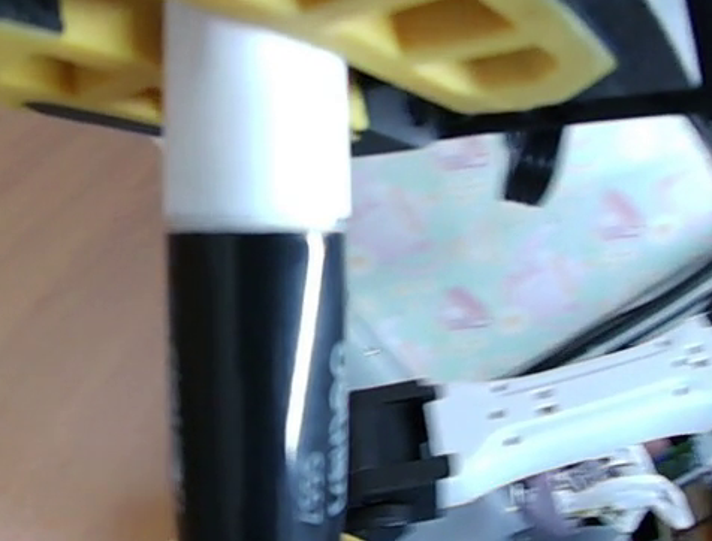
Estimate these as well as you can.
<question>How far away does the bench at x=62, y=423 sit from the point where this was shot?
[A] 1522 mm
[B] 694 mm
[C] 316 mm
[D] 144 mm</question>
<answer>C</answer>
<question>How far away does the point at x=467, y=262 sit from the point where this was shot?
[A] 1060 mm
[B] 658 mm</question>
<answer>B</answer>
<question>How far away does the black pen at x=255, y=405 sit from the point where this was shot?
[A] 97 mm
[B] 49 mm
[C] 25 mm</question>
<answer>B</answer>
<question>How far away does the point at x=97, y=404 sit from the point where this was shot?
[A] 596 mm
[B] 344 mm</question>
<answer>B</answer>
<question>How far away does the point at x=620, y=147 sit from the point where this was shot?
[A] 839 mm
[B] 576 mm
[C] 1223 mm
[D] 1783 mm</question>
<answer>B</answer>
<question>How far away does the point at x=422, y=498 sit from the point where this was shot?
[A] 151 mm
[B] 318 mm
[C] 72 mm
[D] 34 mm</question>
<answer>B</answer>
